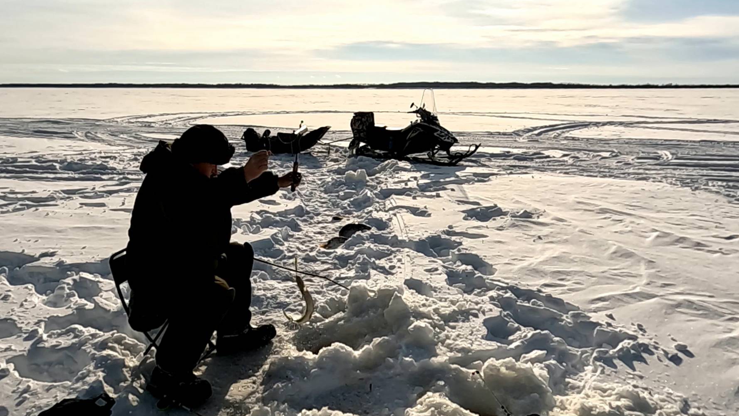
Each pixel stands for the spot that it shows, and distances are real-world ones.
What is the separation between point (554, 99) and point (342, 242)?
42.4 m

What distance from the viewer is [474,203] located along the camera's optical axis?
25.2ft

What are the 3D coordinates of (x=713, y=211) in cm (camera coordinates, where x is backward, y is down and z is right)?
(-736, 3, 430)

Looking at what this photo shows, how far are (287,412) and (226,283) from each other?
0.75 meters

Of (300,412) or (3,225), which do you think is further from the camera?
(3,225)

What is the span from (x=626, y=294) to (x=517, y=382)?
1926mm

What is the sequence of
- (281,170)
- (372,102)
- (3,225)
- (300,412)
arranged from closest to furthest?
(300,412) < (3,225) < (281,170) < (372,102)

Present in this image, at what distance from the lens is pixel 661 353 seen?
363cm

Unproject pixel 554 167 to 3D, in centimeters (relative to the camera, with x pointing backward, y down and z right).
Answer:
(-1131, -82, 364)

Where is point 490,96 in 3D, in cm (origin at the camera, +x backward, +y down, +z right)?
(-5515, -1093, 1180)

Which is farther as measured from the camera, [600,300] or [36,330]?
[600,300]

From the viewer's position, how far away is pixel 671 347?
369 cm

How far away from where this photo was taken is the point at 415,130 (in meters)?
11.9

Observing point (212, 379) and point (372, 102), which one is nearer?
point (212, 379)

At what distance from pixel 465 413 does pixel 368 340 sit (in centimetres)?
99

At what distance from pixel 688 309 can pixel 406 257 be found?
2.25 m

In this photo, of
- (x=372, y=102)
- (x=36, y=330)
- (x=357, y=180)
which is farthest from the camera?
(x=372, y=102)

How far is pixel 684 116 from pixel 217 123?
20021 millimetres

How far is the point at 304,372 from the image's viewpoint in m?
3.14

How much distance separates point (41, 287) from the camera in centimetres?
420

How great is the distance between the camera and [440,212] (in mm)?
7208

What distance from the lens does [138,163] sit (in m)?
11.6

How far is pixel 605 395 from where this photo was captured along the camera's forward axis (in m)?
3.05
